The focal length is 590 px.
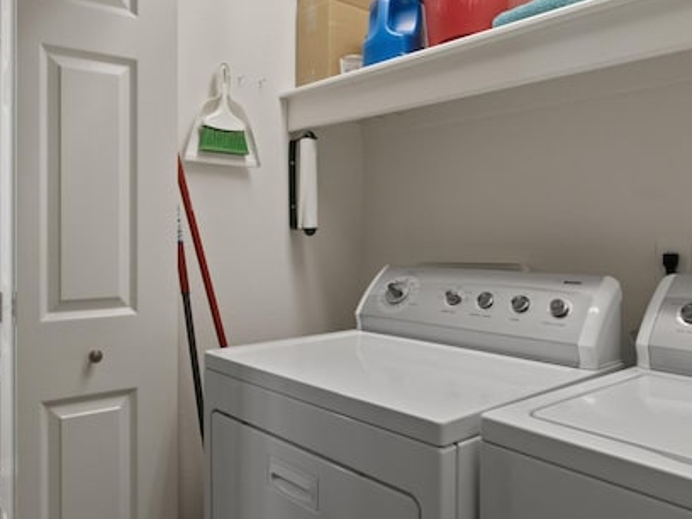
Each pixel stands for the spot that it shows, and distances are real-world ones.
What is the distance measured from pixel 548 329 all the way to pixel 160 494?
1154 mm

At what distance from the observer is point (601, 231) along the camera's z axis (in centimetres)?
172

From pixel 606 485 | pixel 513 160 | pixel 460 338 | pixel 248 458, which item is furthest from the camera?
pixel 513 160

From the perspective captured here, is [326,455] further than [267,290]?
No

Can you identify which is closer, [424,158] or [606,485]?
[606,485]

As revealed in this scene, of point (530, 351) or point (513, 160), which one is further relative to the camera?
point (513, 160)

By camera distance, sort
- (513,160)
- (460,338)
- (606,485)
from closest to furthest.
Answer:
(606,485) < (460,338) < (513,160)

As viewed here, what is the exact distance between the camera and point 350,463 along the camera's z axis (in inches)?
44.4

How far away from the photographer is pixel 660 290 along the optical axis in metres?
1.44

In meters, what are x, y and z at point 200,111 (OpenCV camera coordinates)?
(-0.47, -0.48, 1.85)

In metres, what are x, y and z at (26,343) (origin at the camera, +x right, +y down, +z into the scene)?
(-0.81, 0.21, 1.42)

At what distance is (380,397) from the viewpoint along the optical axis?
112cm

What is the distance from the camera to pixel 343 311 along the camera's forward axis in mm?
2317

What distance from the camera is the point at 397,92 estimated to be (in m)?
1.73

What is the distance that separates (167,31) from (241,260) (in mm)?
760

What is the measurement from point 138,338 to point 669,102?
1.53 metres

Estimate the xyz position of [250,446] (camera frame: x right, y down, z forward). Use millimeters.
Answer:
(-223, 431, 1349)

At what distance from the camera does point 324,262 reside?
224cm

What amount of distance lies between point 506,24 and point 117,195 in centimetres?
108

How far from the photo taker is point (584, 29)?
4.46ft

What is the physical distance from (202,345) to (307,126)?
83 centimetres

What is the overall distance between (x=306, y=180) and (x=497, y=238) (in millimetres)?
655

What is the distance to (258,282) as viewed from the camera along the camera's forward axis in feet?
6.65
